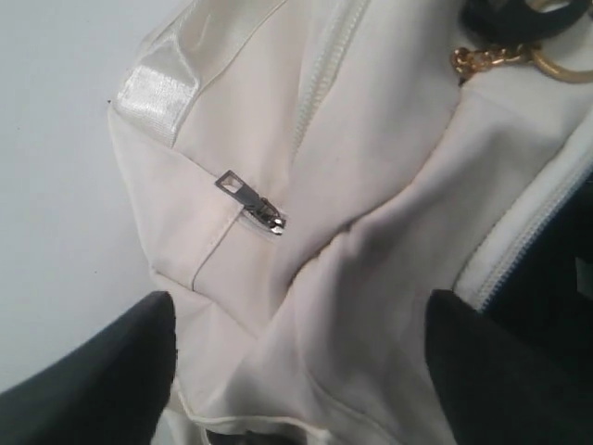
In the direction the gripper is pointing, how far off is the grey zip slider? About 0.112 m, forward only.
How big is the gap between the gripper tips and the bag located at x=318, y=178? Around 0.040 m, I'd say.
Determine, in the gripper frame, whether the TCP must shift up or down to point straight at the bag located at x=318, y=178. For pointing at the bag located at x=318, y=178, the required vertical shift in the tool frame is up.
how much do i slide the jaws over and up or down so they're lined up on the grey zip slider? 0.034 m left and 0.002 m up should do it.
